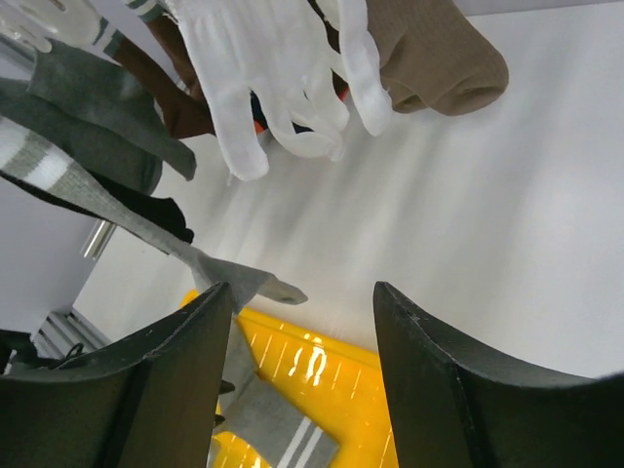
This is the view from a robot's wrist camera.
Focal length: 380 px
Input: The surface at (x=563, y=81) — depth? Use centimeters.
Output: 45.2
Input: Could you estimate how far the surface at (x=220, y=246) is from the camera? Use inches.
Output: 25.3
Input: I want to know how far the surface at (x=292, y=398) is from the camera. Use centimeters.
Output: 46.9
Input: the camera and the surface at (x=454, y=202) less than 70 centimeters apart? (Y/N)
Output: Y
